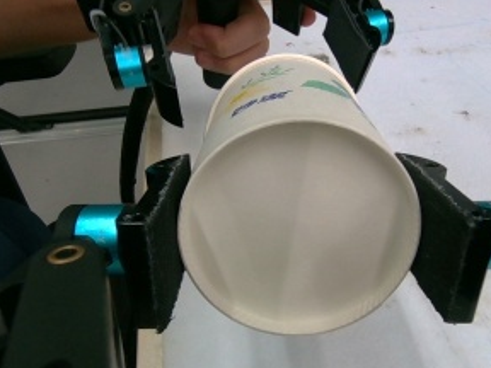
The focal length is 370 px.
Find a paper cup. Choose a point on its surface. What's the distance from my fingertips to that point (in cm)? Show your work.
Where the fingertips would meet: at (291, 223), depth: about 11.2 cm
Paper cup: at (300, 212), depth: about 8.3 cm
Ahead = object depth - fingertip depth = 8.3 - 11.2 = -2.9 cm
Right of the fingertips: about 0.0 cm
Down from the fingertips: about -0.4 cm
Distance = sqrt(ahead^2 + right^2 + down^2) = sqrt((-2.9)^2 + 0.0^2 + (-0.4)^2) = 2.9 cm
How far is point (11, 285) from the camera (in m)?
0.07
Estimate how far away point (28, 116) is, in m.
1.42
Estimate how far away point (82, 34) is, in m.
0.31
